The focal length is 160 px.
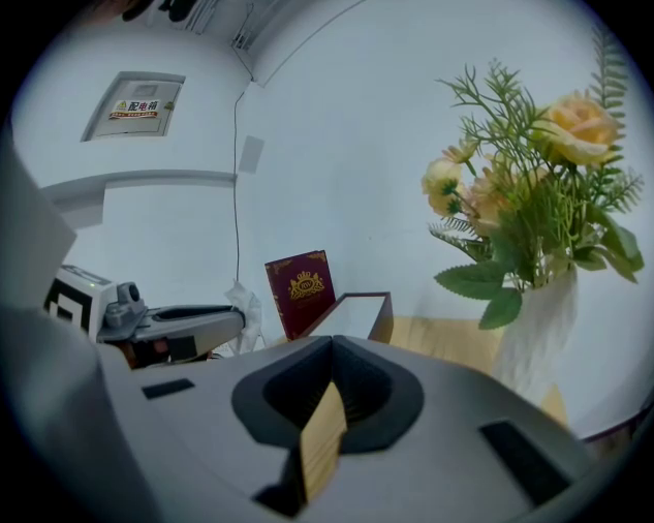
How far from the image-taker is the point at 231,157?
0.680 metres

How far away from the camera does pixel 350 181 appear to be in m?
0.421

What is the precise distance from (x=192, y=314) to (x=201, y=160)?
33.45 inches

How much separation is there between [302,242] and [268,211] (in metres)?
0.285

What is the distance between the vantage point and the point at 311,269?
0.410 metres

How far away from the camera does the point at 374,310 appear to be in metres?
0.302

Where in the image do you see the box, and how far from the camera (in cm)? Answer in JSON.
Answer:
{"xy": [356, 311], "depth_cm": 31.8}

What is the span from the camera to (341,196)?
0.452 metres

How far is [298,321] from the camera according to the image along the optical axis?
39.4cm

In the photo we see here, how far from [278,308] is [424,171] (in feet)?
1.587

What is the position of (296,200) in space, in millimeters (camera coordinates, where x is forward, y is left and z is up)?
(578, 122, 240)

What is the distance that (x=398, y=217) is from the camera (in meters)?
0.359

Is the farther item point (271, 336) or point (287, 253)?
point (271, 336)

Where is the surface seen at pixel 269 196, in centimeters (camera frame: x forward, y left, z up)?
(69.2, 27.9, 31.0)

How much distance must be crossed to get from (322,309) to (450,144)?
0.516 m

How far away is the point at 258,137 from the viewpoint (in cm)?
65.8

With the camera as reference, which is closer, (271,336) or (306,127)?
(306,127)

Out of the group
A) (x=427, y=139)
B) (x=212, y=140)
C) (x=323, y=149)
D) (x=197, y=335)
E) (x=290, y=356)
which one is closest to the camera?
(x=290, y=356)
